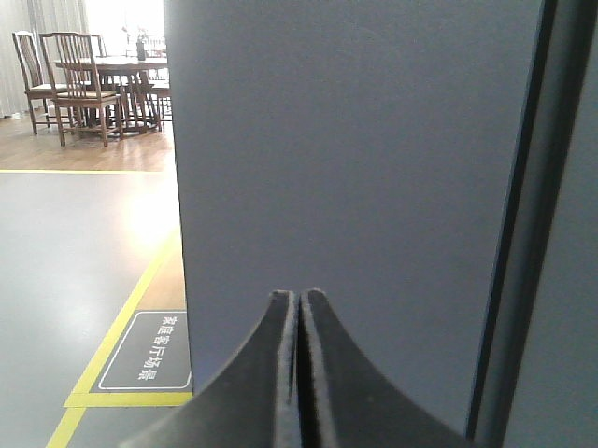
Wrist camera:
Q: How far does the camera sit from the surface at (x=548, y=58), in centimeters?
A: 45.7
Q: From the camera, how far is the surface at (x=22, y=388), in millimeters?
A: 1446
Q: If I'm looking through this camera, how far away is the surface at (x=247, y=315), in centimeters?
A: 55.7
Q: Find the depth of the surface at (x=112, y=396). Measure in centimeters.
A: 140.8
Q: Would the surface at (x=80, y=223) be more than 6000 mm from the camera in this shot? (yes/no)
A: No
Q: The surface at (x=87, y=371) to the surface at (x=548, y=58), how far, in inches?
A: 61.5
